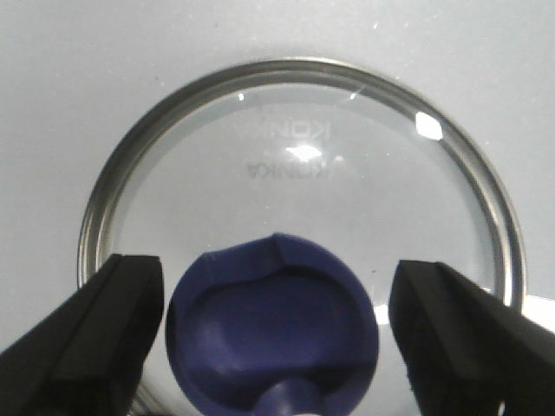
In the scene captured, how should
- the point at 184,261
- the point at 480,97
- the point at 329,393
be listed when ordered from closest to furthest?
the point at 329,393 < the point at 480,97 < the point at 184,261

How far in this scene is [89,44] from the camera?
0.604 ft

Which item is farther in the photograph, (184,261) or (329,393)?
(184,261)

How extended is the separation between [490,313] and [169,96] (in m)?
0.144

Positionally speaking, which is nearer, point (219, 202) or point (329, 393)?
point (329, 393)

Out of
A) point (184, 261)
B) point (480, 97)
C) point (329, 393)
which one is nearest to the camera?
point (329, 393)

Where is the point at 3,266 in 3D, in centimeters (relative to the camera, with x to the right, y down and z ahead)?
(-12.6, 3.6, 19.7)

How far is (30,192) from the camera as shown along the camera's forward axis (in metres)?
0.193

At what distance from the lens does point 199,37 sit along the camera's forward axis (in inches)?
6.97

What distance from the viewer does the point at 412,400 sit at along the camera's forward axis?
173 millimetres

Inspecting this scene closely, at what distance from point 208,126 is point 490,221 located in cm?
11.8

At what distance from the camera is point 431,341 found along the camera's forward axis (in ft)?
0.280

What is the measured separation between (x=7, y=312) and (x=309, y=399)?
155 mm

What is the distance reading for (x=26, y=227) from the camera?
0.638 ft

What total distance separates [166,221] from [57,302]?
64 millimetres

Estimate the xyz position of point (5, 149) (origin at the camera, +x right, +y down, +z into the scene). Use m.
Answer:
(-0.123, -0.018, 0.193)

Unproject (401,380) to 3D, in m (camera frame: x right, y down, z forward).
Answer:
(0.050, 0.078, 0.173)

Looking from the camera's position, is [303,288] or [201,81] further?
[201,81]

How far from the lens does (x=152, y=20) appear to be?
0.180m

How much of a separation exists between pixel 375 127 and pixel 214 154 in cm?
6.7

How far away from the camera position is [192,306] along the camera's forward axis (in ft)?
0.404

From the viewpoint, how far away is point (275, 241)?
0.391 feet

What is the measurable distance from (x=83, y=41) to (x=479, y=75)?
0.535 feet
